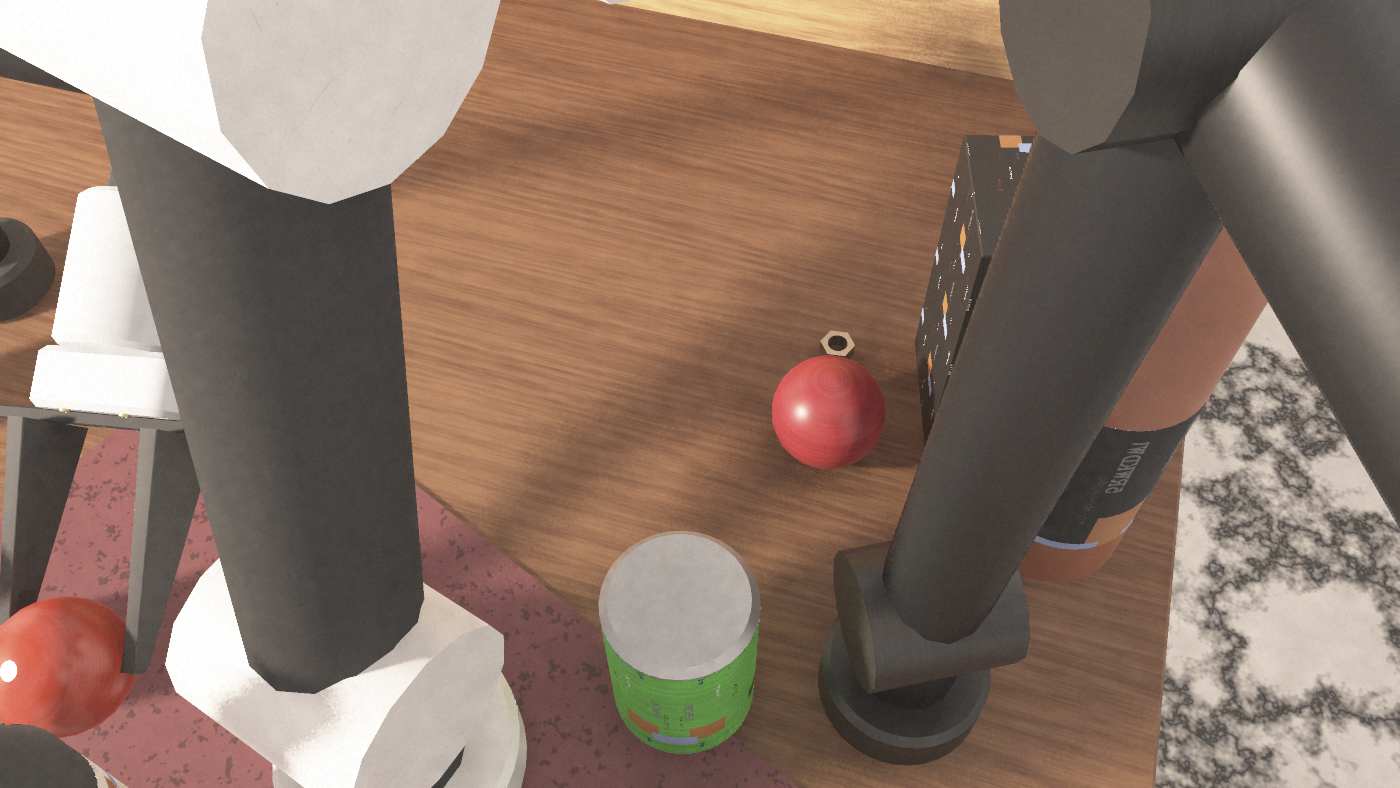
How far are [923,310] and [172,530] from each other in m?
0.440

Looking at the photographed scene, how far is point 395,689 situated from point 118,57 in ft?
0.853

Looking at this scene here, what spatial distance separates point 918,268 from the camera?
78.2cm

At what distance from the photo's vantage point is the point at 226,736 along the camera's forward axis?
0.597 m

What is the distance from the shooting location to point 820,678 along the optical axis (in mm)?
596

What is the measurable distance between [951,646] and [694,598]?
0.115 meters

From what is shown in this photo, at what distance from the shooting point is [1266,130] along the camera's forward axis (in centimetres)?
20.8

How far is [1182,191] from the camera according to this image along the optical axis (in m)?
0.252

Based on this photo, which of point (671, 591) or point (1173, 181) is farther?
point (671, 591)

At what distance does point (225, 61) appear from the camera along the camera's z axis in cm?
22.5

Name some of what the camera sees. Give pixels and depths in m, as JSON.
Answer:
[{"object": "nut", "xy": [837, 340], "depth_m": 0.741}, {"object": "ball", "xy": [828, 412], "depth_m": 0.641}]

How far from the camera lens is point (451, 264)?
78.7 centimetres

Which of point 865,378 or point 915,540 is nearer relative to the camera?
point 915,540

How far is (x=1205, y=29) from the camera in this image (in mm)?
202

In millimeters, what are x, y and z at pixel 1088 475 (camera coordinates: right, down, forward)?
(188, 39, 554)

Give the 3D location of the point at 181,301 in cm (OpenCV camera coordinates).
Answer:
(-13.7, -2.4, 30.3)

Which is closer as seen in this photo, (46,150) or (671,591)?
(671,591)

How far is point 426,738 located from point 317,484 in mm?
156
